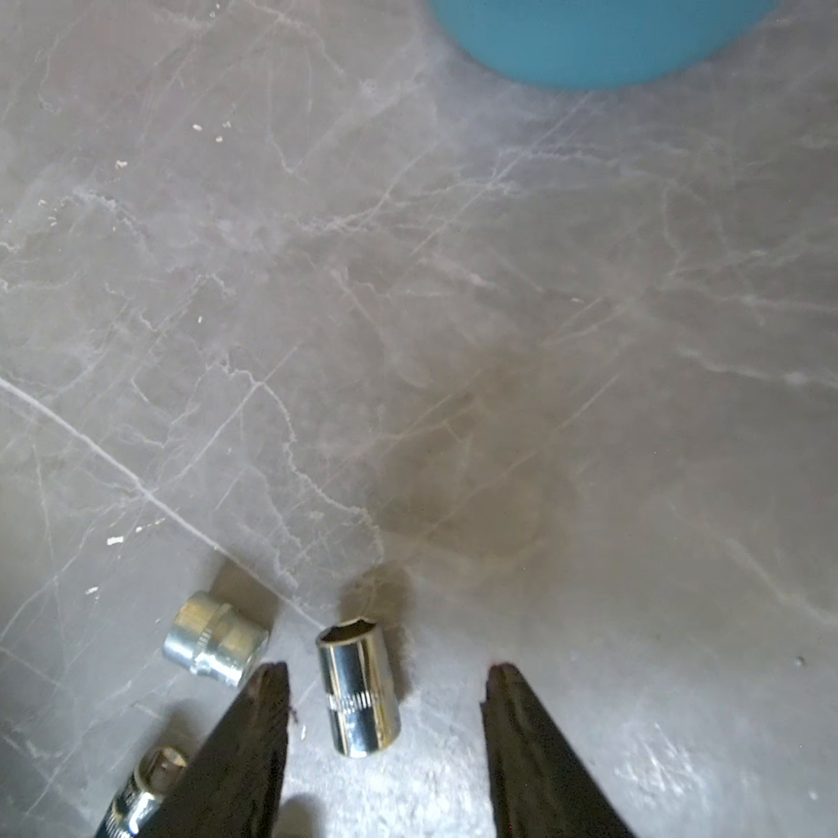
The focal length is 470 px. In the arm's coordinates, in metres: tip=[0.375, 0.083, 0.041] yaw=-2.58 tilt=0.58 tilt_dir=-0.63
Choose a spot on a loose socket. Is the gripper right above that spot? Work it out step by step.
Loose socket: pixel (357, 718)
Going straight down, the gripper lands at: (402, 629)
Error right in the picture ~ -0.009 m
Error up in the picture ~ -0.017 m
Picture right, in the arm's axes = (cos(yaw), sin(yaw)) = (cos(-2.58), sin(-2.58)) = (-0.846, -0.533)
Picture up, in the arm's axes = (-sin(yaw), cos(yaw)) = (0.533, -0.846)
Move = error right * picture right + error up * picture up = -0.009 * (-0.846, -0.533) + (-0.017) * (0.533, -0.846) = (-0.001, 0.019) m
Target = tip + move = (0.375, 0.083) + (-0.001, 0.019) = (0.374, 0.102) m
Distance to move = sqrt((-0.001)**2 + 0.019**2) = 0.019 m
Lined up (within 0.02 m)? 0.019 < 0.02, so yes
